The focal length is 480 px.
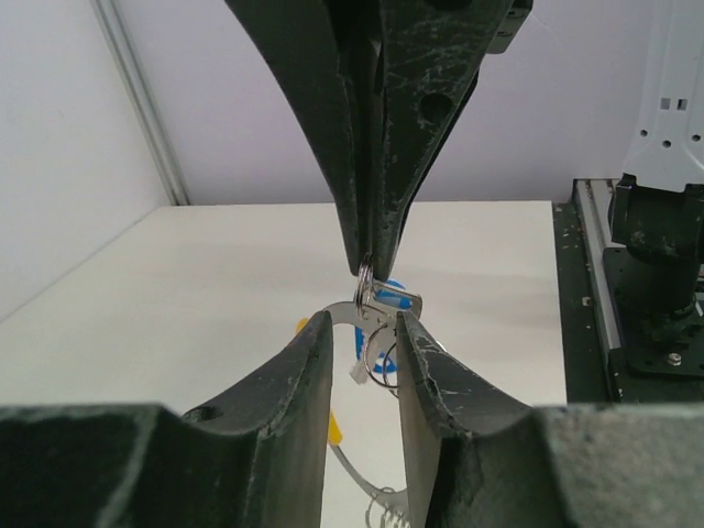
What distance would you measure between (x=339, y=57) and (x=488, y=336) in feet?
1.336

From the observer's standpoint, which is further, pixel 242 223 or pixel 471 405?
pixel 242 223

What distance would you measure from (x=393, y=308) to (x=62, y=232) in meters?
0.726

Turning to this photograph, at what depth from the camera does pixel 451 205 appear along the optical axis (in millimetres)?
722

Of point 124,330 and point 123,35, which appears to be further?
point 123,35

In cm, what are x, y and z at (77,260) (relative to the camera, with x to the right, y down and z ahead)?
(-42.7, -0.6, 75.1)

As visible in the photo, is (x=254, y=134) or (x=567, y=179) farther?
(x=254, y=134)

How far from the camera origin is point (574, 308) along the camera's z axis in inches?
19.04

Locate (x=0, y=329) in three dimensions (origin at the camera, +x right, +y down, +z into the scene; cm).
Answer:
(-45.7, 8.5, 62.8)

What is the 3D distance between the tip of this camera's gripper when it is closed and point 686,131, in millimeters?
319

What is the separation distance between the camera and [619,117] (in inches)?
25.75

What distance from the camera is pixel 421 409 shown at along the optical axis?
0.262 ft

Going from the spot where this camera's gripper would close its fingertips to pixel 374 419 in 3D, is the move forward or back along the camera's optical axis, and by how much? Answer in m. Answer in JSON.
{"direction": "forward", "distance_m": 0.251}

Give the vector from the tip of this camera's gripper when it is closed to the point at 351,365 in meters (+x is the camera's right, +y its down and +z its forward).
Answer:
(-0.004, 0.079, 0.307)

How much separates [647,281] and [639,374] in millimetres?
88

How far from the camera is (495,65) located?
0.666 metres

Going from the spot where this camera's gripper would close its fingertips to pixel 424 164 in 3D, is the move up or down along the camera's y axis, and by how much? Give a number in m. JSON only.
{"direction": "up", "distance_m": 0.044}

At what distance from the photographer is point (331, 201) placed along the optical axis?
0.871 m

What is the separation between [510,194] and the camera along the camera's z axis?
75.7 cm

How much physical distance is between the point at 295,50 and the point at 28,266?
731mm

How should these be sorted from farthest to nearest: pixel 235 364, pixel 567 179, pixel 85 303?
pixel 567 179 > pixel 85 303 > pixel 235 364

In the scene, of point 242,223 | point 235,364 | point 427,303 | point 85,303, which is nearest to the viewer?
point 235,364

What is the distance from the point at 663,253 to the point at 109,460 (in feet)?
1.462

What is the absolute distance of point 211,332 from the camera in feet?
1.792

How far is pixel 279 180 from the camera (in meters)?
0.871

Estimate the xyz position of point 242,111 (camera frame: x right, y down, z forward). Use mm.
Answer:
(-187, -261, 820)

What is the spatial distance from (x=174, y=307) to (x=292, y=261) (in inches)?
6.35
